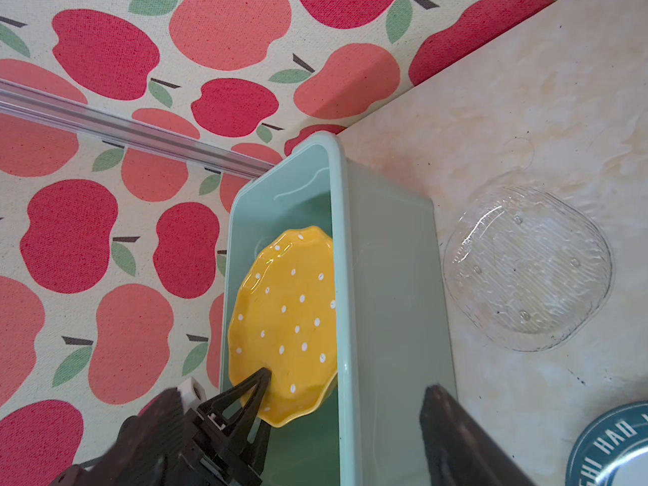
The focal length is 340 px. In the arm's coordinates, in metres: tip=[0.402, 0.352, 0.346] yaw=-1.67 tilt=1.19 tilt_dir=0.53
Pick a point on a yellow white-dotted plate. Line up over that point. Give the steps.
Yellow white-dotted plate: pixel (283, 318)
Where the gripper would land: (641, 370)
Offset right in the picture ≈ -0.255 m
Offset up in the picture ≈ 0.051 m
Picture right, in the arm's axes = (cos(yaw), sin(yaw)) = (cos(-1.67), sin(-1.67)) = (-0.099, -0.995)
Picture up, in the arm's axes = (-sin(yaw), cos(yaw)) = (0.995, -0.099)
Move = offset right × picture right + offset up × picture up = -0.255 × (-0.099, -0.995) + 0.051 × (0.995, -0.099) = (0.076, 0.249) m
Goal = tip + move = (0.402, 0.352) + (0.076, 0.249) = (0.478, 0.601) m
Distance to move = √(0.076² + 0.249²) = 0.260 m
Already lined up (within 0.02 m)? 0.260 ≥ 0.02, so no
